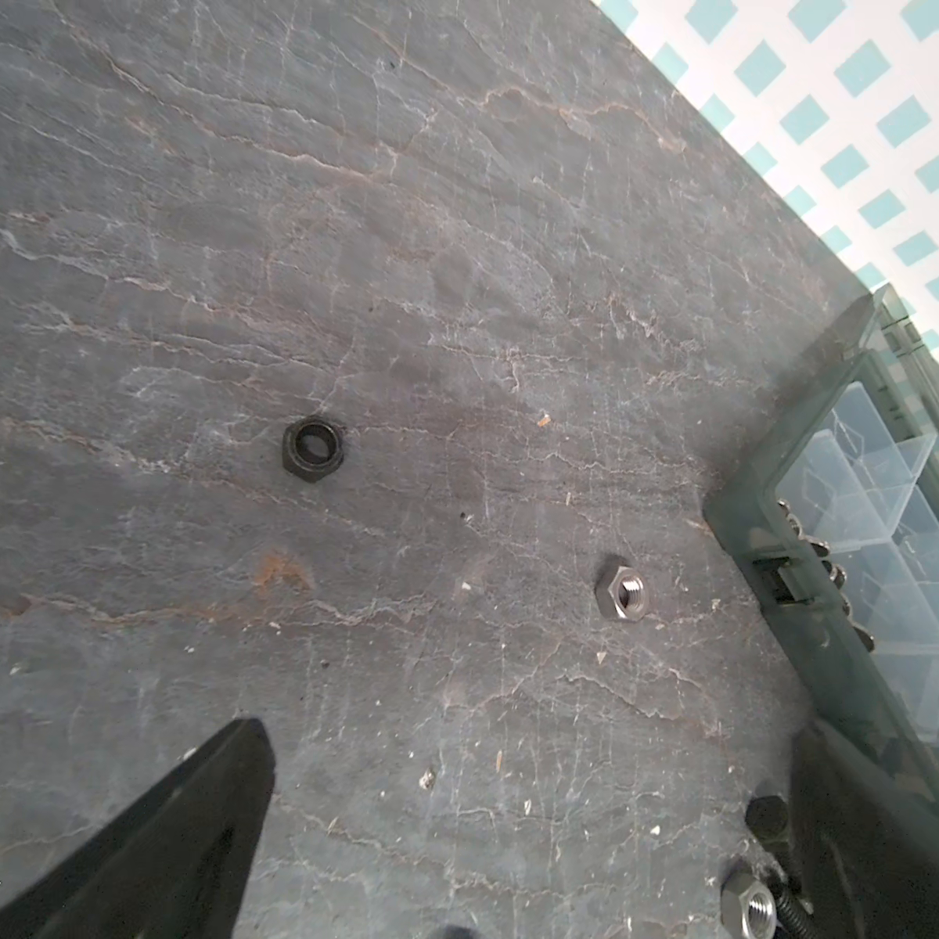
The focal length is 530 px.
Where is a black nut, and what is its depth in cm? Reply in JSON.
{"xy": [312, 438], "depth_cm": 20.4}
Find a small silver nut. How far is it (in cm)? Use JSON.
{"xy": [745, 888], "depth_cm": 24.7}
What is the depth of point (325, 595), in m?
0.197
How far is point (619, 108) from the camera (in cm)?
38.4
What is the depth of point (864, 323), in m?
0.448
